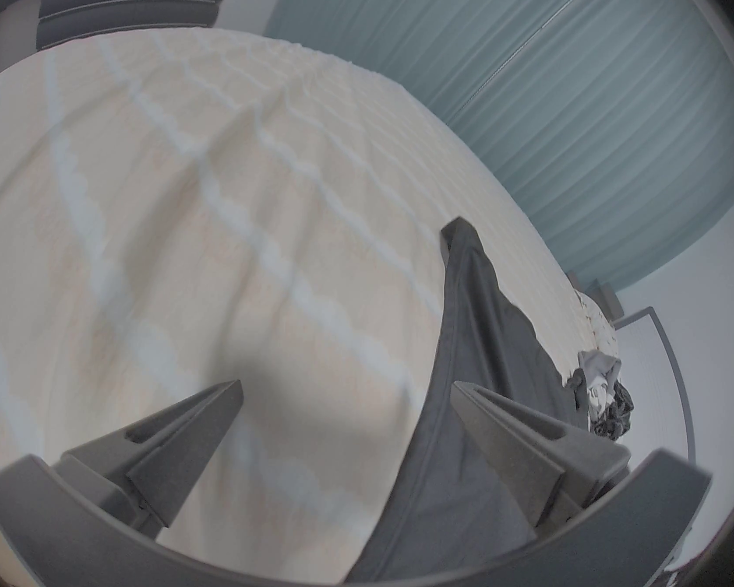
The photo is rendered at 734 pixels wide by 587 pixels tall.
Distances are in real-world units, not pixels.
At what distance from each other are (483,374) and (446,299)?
72 mm

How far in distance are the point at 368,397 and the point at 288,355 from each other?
0.05m

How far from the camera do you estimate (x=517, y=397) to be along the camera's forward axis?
0.19 m

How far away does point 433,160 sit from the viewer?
1.310 ft

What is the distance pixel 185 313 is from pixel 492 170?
1630 mm

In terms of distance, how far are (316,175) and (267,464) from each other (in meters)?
0.19

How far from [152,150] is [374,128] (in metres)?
0.31

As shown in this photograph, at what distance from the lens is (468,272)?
23.1 cm

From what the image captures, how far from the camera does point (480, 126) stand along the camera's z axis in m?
1.08

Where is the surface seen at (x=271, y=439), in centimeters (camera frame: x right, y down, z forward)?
(-3.8, 6.1, 8.0)

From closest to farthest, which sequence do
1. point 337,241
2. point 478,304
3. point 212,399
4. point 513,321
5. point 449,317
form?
point 212,399
point 337,241
point 449,317
point 478,304
point 513,321

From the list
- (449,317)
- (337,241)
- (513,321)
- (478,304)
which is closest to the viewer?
(337,241)

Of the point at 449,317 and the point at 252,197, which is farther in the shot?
the point at 449,317

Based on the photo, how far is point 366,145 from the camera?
249mm

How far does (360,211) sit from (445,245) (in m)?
0.12

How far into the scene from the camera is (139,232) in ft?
0.23

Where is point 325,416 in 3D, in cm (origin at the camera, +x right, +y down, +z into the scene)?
(-1.9, 5.8, 9.9)

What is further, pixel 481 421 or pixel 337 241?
pixel 337 241

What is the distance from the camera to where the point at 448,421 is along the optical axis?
137 millimetres

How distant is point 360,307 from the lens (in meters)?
0.14

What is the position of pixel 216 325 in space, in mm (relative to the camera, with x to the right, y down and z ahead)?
(-64, 15, 85)

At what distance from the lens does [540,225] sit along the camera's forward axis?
4.230 feet

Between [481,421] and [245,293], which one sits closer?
[481,421]
